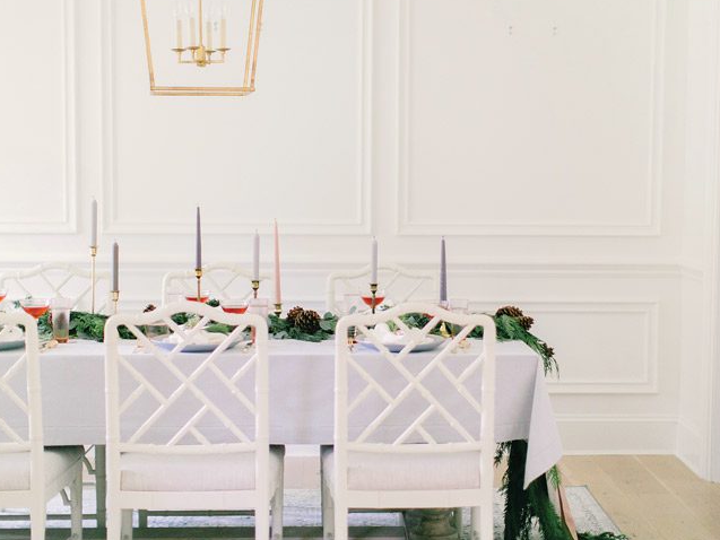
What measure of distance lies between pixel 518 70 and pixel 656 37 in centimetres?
65

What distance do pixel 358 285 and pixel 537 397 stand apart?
5.84 feet

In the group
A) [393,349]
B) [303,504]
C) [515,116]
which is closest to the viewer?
[393,349]

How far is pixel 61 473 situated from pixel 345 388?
0.87 m

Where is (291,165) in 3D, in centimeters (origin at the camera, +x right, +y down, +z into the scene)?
(-32, -48, 483)

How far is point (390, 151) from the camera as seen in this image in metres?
4.85

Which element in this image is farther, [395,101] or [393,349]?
[395,101]

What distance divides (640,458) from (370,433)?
7.83 feet

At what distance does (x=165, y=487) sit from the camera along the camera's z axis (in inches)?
112

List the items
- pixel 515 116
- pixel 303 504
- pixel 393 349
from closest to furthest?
pixel 393 349
pixel 303 504
pixel 515 116

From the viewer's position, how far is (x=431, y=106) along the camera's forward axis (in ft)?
15.9

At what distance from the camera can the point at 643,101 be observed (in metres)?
4.89

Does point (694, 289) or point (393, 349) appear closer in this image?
point (393, 349)

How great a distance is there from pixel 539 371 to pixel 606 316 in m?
1.91

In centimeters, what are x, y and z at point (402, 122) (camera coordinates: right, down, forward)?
(20, -68, 483)

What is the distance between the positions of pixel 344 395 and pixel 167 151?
231cm

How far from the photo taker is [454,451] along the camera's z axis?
2.89 m

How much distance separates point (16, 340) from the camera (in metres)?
3.14

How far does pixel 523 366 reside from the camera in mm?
3140

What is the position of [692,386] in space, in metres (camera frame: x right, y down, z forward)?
(1.50, 0.53, 4.79)

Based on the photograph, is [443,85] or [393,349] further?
[443,85]

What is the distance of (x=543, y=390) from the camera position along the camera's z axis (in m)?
3.10

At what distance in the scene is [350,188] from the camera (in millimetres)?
4854
